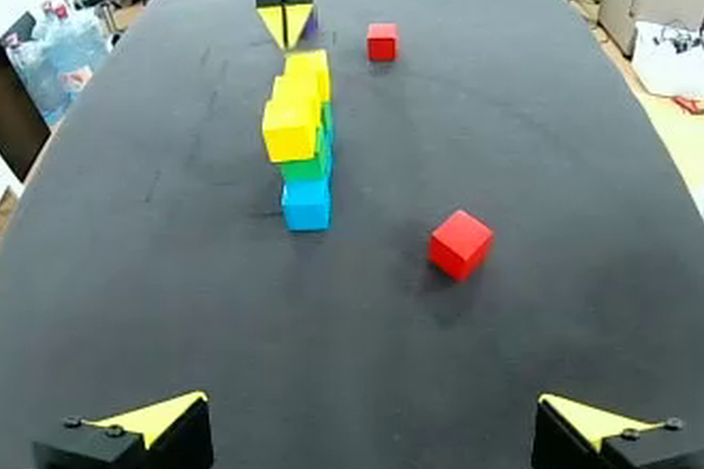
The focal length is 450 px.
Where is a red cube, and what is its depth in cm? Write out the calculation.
Location: (461, 244)
Edge pixels: (437, 267), (481, 223)
Apparent size = sqrt((481 - 437)^2 + (267 - 223)^2) = 62 px
Actual size: about 4.2 cm
Distance from the camera = focal length * actual size / apparent size = 450 * 4.2 / 62 = 30.5 cm
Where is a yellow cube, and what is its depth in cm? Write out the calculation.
Location: (291, 133)
Edge pixels: (290, 105), (290, 160)
Apparent size = 160 - 105 = 55 px
Actual size: about 3.7 cm
Distance from the camera = focal length * actual size / apparent size = 450 * 3.7 / 55 = 30.3 cm
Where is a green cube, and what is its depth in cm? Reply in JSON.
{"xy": [310, 169], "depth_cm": 31.2}
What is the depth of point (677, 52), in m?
1.514
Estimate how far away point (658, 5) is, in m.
1.558
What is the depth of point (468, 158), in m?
0.374
